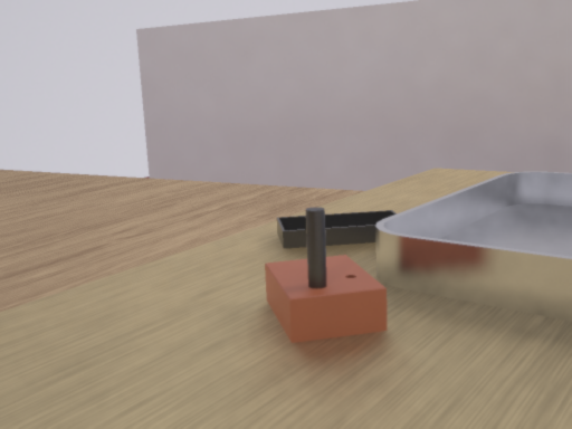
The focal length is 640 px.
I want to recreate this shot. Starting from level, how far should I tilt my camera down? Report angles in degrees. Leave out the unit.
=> 12
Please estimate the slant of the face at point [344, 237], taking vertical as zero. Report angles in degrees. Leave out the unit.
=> 0
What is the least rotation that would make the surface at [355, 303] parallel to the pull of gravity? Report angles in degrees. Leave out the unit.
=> 0
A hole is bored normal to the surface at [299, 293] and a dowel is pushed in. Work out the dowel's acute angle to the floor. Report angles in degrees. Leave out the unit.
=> 88
